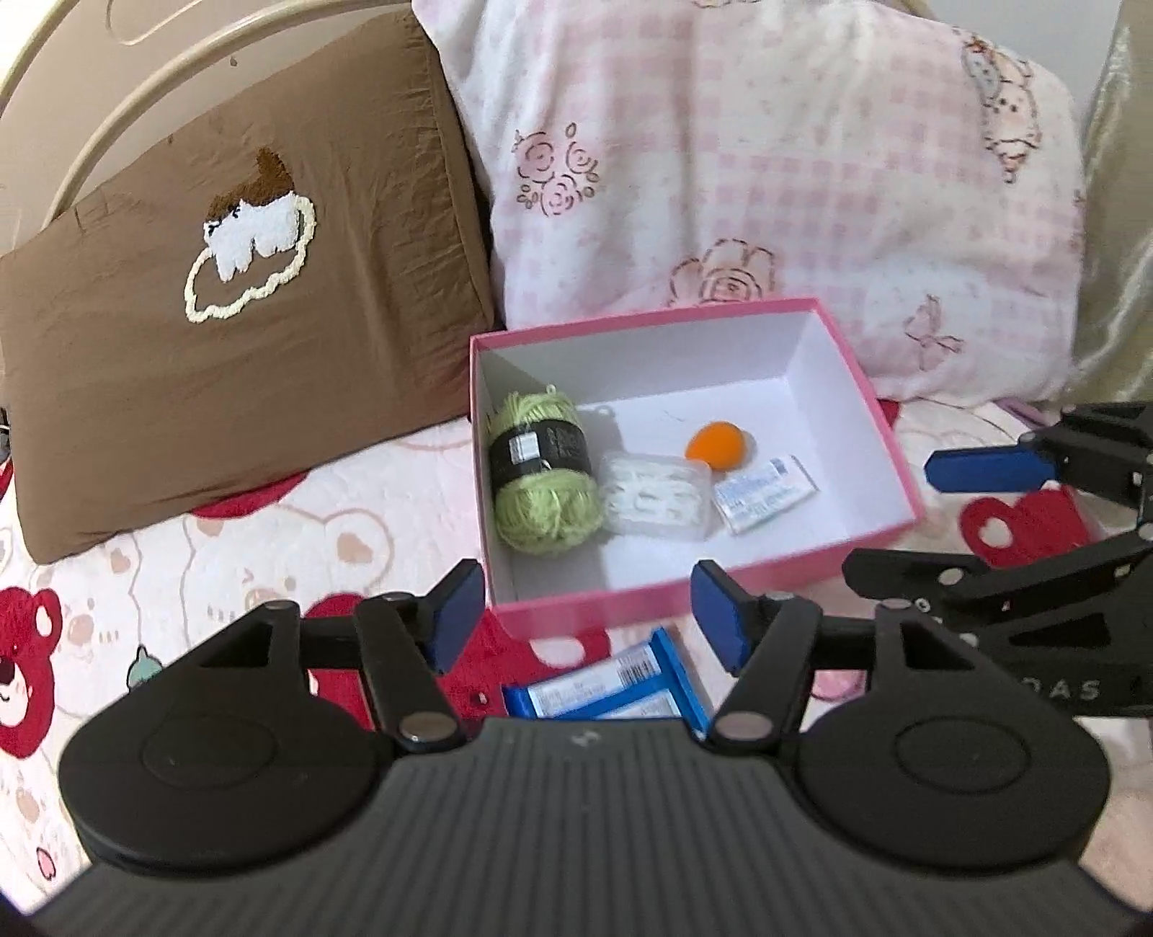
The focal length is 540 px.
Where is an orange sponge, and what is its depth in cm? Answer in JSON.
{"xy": [715, 442], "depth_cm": 42.2}
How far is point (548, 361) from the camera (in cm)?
42.4
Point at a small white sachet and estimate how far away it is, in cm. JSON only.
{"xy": [764, 494], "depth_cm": 41.1}
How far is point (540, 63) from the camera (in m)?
0.308
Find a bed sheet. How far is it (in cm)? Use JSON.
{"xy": [181, 561], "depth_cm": 40.1}
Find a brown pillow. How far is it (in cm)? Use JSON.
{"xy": [216, 288], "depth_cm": 36.3}
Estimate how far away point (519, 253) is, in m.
0.427
